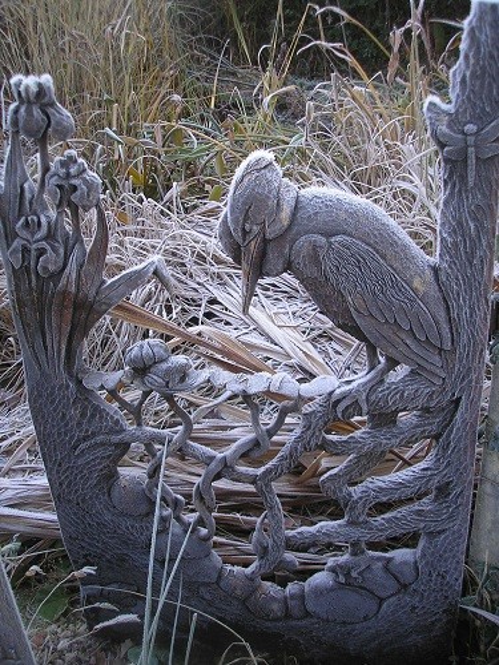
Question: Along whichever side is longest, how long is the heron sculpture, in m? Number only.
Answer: 0.51

